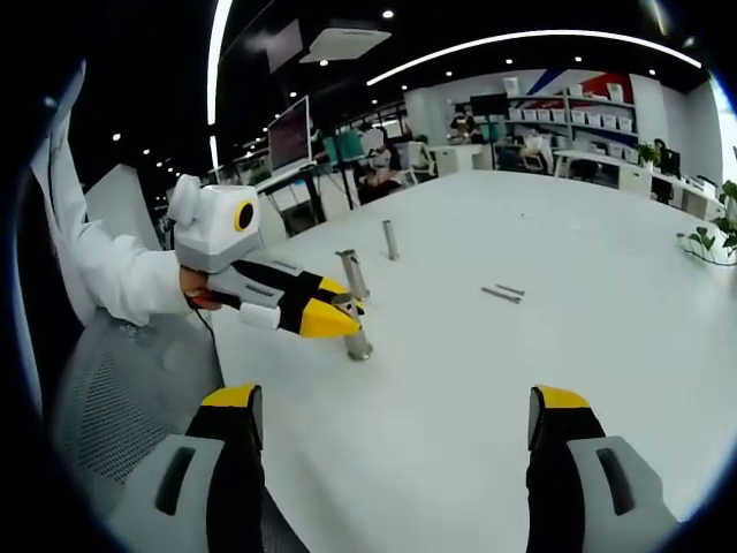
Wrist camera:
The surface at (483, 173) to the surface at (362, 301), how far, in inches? 36.8
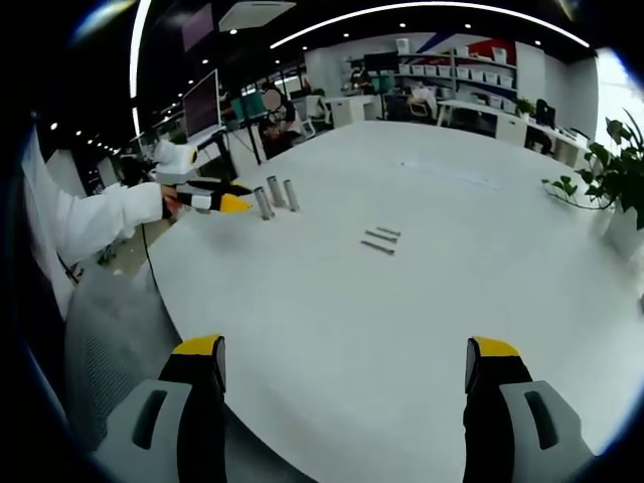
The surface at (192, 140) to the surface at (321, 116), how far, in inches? 114.5
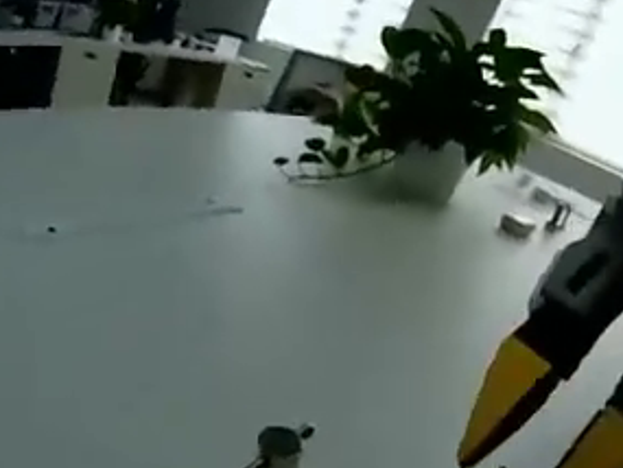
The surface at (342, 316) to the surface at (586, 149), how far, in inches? 88.6
